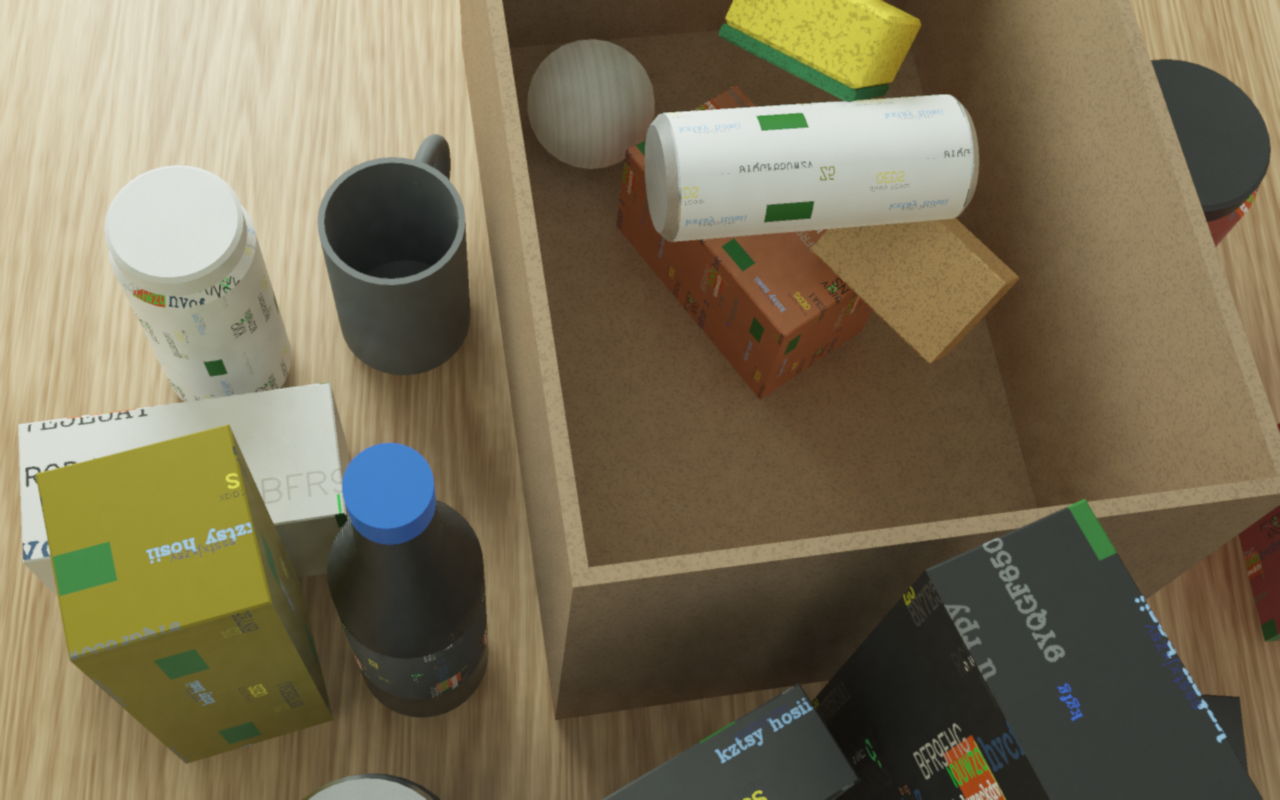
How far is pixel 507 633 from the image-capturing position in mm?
718

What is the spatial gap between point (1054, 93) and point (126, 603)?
17.75 inches

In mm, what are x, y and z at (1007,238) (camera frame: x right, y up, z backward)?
(184, 81, -759)

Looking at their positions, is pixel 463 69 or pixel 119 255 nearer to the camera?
pixel 119 255

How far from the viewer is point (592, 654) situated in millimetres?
594

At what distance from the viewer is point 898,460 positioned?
765 mm

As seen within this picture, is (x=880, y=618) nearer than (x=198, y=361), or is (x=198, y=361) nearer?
(x=880, y=618)

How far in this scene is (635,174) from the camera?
2.442 ft

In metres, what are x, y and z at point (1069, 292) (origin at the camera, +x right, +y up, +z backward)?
(0.197, 0.049, -0.693)

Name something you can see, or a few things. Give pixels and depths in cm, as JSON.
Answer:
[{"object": "can", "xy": [809, 166], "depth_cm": 61.8}, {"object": "jar", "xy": [198, 283], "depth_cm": 62.7}]

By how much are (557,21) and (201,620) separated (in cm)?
43.9

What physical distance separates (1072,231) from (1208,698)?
0.227m

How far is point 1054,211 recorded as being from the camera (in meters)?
0.699

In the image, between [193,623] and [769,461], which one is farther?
[769,461]

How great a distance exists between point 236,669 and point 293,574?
0.374 ft

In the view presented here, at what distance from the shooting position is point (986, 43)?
29.77 inches

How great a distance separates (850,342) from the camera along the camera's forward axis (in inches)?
31.09

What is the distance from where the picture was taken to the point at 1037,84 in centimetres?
70.2
